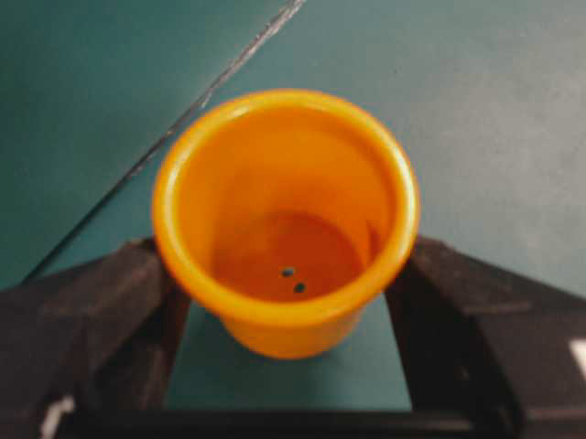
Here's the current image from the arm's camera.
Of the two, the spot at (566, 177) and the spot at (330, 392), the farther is the spot at (566, 177).
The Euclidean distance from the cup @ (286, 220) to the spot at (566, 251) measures 8.7cm.
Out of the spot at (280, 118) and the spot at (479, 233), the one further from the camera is the spot at (479, 233).
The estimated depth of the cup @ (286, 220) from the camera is 16.2cm.
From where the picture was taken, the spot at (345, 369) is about 16.3cm away.
